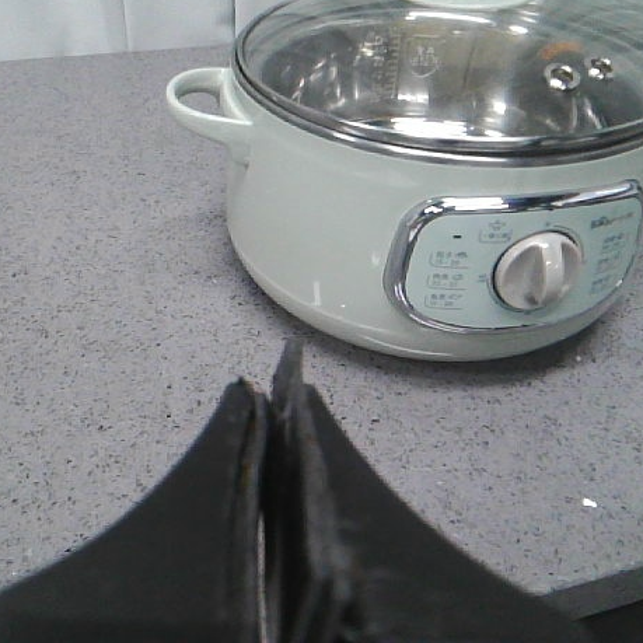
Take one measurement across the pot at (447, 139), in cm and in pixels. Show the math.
Actual span ≈ 24.8 cm
Edges: (176, 78), (642, 220)
Span in the image = √((642 - 176)² + (220 - 78)²) = 487 px
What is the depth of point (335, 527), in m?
0.074
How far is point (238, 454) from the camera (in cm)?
9.6
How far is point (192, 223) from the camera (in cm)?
48.6
